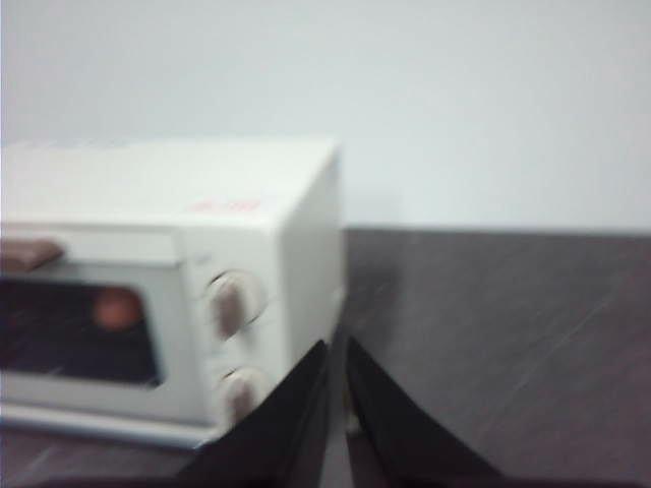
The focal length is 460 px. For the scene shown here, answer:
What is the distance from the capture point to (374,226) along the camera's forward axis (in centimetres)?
76.3

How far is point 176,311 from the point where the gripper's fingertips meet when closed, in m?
0.214

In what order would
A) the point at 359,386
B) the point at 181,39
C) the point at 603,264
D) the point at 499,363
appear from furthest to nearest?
the point at 181,39 → the point at 603,264 → the point at 499,363 → the point at 359,386

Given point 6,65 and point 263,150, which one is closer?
point 263,150

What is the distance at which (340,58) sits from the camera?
25.86 inches

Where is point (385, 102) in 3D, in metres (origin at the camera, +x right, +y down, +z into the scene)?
(0.075, -0.207, 0.674)

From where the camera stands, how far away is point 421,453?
0.231 feet

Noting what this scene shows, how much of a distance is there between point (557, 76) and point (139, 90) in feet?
1.993

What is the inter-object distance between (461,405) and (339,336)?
0.488 ft

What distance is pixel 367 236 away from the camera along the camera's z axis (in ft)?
2.404

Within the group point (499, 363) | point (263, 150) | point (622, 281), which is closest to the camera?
point (263, 150)

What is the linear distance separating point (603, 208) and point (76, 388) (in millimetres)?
713

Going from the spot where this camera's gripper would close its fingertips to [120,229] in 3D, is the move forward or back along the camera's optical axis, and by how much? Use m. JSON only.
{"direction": "forward", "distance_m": 0.161}

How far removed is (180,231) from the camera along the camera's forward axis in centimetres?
27.7

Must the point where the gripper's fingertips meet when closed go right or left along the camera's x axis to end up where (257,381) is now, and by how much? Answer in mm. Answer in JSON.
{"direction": "left", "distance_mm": 53}

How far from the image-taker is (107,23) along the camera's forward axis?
67.1cm

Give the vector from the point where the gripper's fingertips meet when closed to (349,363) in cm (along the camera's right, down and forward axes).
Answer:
(0.3, -0.2, -1.8)

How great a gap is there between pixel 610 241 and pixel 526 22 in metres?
0.338

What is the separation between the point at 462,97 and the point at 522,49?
0.095 meters

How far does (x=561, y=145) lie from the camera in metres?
0.663

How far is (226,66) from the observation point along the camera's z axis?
2.231 feet

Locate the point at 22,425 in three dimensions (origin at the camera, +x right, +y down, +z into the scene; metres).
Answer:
(-0.270, 0.159, 0.398)

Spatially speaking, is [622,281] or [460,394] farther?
[622,281]

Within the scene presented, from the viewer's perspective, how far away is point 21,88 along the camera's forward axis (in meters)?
0.723

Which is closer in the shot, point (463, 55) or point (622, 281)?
point (622, 281)

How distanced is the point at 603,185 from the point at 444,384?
1.460 ft

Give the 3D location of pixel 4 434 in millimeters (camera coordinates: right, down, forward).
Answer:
(-283, 166, 393)
